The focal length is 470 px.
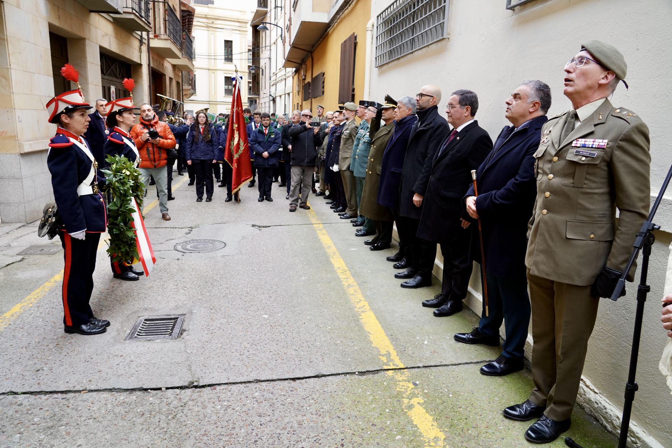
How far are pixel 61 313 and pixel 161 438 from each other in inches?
89.1

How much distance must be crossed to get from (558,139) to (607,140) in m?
0.29

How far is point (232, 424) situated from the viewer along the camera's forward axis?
2.84m

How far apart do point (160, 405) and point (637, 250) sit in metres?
2.87

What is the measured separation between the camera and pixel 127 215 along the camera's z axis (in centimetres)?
471

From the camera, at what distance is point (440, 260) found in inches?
227

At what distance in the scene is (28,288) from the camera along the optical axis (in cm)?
488

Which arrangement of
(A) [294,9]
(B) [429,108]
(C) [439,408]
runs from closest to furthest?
(C) [439,408]
(B) [429,108]
(A) [294,9]

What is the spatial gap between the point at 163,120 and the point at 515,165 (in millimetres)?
11733

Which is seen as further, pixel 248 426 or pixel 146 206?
pixel 146 206

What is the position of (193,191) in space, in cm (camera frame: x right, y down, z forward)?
(-360, -83, 1190)

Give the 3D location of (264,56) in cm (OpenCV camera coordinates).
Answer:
(-617, -1447, 4059)

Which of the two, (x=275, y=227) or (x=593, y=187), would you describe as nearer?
(x=593, y=187)

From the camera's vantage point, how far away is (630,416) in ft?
9.20

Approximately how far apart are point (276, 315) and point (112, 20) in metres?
12.4

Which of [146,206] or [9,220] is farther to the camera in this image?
[146,206]

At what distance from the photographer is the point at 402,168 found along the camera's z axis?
5742 mm

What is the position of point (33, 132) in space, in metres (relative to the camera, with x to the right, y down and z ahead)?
(-5.19, -1.57, 8.09)

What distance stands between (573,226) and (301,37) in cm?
1647

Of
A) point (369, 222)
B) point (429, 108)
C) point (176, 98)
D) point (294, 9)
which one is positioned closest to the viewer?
point (429, 108)

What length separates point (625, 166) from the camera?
7.87 ft

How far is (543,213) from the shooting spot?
2744 millimetres

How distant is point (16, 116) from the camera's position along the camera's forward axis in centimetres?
753
